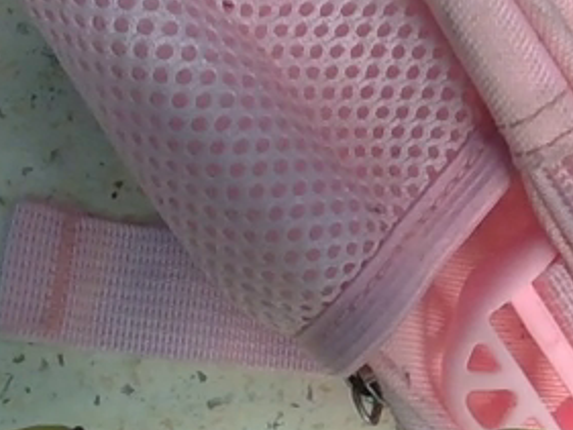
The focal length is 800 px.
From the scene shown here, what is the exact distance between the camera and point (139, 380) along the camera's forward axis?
0.155 metres

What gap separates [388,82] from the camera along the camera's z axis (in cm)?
12.1

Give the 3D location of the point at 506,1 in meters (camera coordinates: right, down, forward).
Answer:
(0.032, -0.031, 0.114)

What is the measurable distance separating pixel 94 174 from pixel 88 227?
0.036ft

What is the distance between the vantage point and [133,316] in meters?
0.156

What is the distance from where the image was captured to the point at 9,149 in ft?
0.503

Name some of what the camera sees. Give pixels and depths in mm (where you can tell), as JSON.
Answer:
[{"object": "pink plastic buckle", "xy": [516, 351]}, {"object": "mesh side pocket", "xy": [272, 98]}, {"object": "loose webbing strap", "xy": [111, 290], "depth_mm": 156}]

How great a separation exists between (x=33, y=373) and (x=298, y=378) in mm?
53

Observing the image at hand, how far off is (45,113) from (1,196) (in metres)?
0.019

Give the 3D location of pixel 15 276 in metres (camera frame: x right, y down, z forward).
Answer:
(-0.051, 0.011, 0.150)

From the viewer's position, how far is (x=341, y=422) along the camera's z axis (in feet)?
0.546

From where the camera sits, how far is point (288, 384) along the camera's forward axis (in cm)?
16.4

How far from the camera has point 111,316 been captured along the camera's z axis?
0.509ft

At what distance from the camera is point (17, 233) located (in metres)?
0.151

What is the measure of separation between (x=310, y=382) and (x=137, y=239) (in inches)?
1.82
